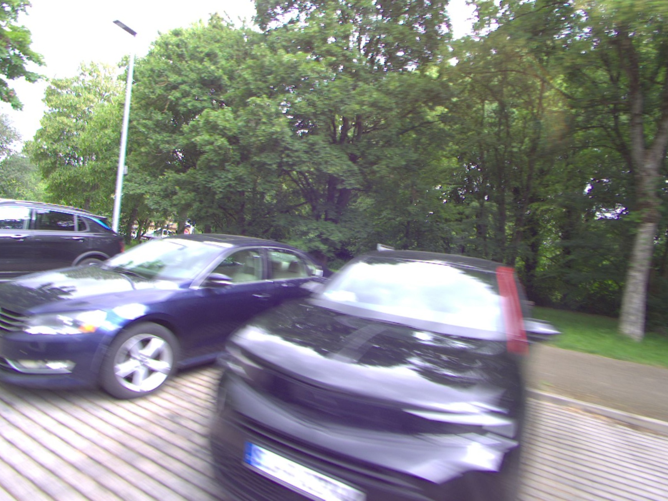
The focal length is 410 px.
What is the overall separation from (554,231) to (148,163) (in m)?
24.9

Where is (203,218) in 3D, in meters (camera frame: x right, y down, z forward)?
(-6.25, -1.46, 19.54)

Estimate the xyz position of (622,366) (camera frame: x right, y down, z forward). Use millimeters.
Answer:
(4699, 1829, 6769)

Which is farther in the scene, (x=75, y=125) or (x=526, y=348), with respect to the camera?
(x=75, y=125)

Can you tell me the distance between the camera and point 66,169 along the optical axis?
118 ft

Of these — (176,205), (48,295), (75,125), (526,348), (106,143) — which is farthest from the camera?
(75,125)

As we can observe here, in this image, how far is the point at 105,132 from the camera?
25.8 m

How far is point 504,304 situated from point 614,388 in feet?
12.6

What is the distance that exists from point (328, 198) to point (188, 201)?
568 centimetres

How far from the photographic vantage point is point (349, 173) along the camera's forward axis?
44.7 feet

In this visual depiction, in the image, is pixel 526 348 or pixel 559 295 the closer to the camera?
pixel 526 348

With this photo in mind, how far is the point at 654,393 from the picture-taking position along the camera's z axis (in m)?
5.35

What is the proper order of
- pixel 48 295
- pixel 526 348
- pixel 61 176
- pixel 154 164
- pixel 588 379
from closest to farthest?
1. pixel 526 348
2. pixel 48 295
3. pixel 588 379
4. pixel 154 164
5. pixel 61 176

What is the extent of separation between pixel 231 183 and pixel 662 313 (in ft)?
50.6

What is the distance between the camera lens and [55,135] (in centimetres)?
3518

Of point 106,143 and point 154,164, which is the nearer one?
point 154,164

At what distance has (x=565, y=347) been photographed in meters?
7.92

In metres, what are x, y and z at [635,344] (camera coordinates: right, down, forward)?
(6.71, 2.02, 9.27)

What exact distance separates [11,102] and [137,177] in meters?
7.08

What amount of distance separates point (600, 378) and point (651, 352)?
4.04 metres

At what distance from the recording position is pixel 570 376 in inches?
227

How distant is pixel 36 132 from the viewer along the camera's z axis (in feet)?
120

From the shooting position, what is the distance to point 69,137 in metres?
37.5
